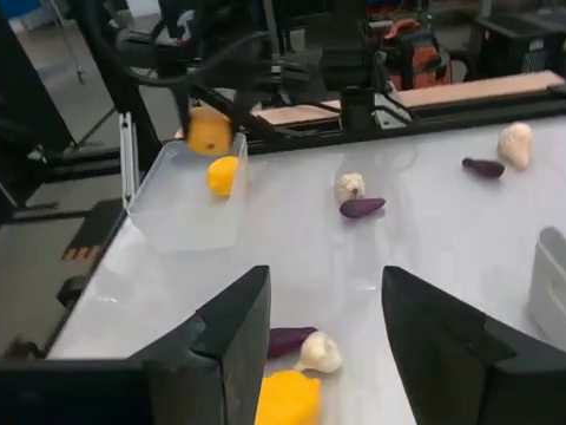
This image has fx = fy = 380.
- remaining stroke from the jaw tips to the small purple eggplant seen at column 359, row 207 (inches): 13.8
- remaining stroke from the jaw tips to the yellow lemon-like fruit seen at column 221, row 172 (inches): 16.3
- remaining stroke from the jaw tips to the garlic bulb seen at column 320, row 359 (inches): 6.2
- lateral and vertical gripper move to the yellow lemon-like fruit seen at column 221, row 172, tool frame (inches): 4.2 left, 2.9 down
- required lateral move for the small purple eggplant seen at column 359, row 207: right
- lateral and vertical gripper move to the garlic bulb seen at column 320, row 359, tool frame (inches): 0.5 right, 6.5 down
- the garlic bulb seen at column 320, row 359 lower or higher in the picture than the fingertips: lower
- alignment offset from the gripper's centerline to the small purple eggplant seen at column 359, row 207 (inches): 2.9 right, 4.0 down
